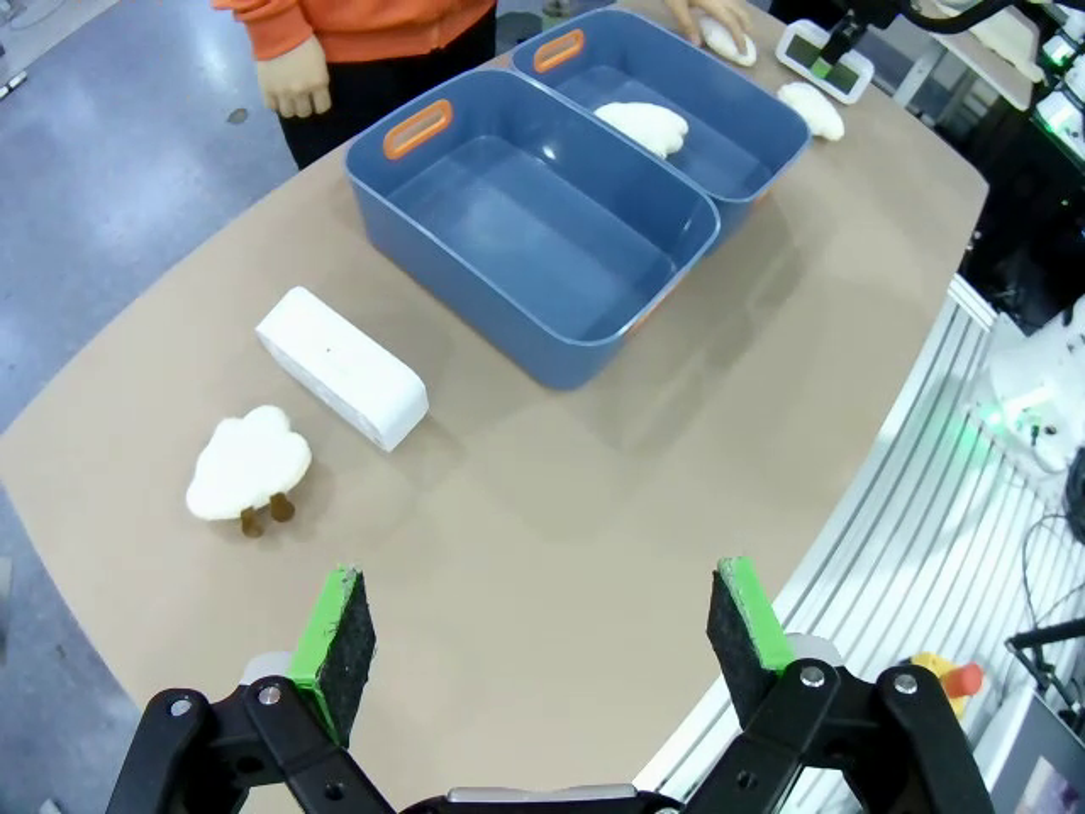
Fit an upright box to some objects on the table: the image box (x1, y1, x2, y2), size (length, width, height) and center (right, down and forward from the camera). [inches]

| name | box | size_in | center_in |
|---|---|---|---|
| white electronic device | [256, 287, 429, 451] | [5.3, 2.1, 2.9] | [-5.9, -0.8, 17.7] |
| blue plastic bin | [348, 70, 719, 388] | [11.3, 8.4, 3.7] | [-0.7, -6.7, 20.3] |

